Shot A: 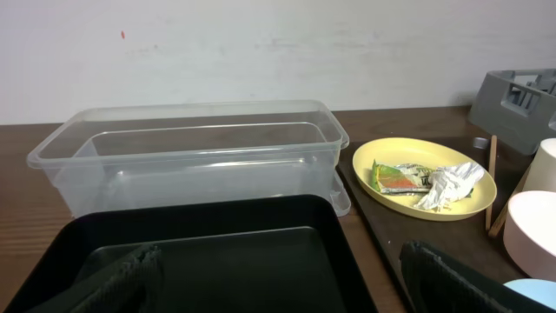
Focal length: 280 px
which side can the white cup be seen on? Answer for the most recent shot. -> right
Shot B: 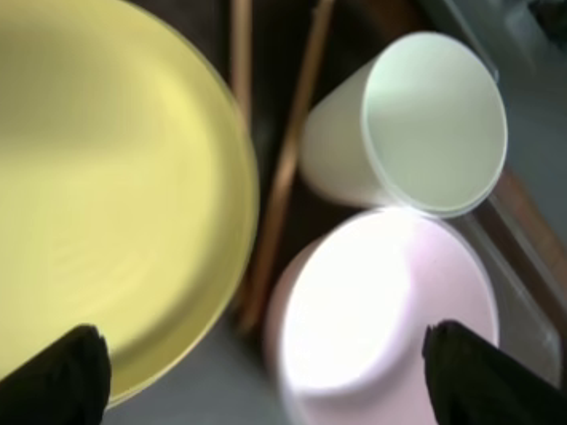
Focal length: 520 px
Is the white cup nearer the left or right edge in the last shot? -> right
